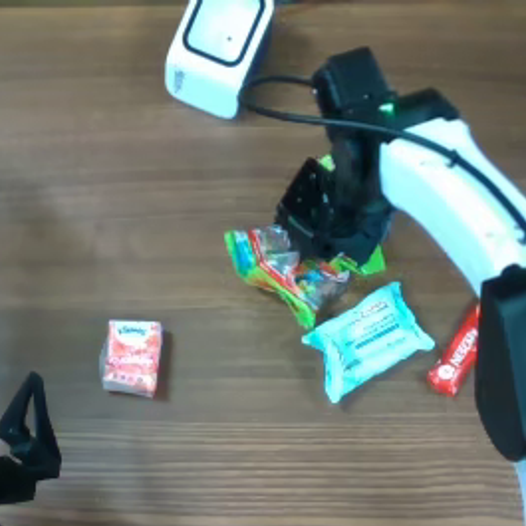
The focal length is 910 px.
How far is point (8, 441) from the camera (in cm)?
71.1
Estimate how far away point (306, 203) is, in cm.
84.9
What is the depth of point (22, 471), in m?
0.738
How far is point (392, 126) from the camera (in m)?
0.671
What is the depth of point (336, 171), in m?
0.821
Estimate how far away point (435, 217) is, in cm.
64.2
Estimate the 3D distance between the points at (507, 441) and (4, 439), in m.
0.375
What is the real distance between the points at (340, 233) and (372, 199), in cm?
6.9
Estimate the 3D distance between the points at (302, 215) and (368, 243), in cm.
7.0
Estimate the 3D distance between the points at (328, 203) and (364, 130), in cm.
12.5
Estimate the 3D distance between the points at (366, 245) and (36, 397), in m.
0.339
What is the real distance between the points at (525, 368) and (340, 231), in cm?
33.1
